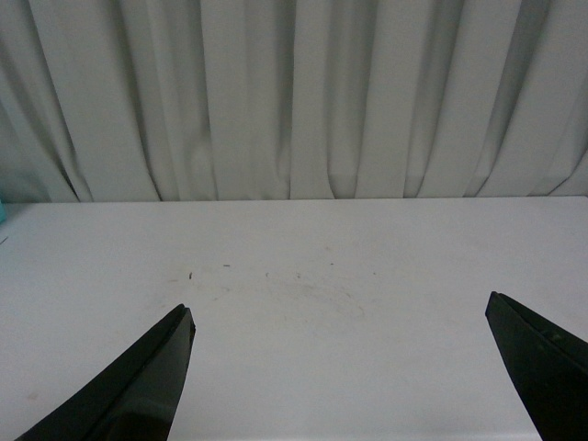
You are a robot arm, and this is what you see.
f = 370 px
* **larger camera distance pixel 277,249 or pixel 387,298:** pixel 277,249
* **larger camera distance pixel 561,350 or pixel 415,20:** pixel 415,20
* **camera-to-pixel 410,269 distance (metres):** 0.54
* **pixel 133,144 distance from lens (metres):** 0.60
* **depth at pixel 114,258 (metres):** 0.58
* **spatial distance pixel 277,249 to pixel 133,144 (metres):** 0.29
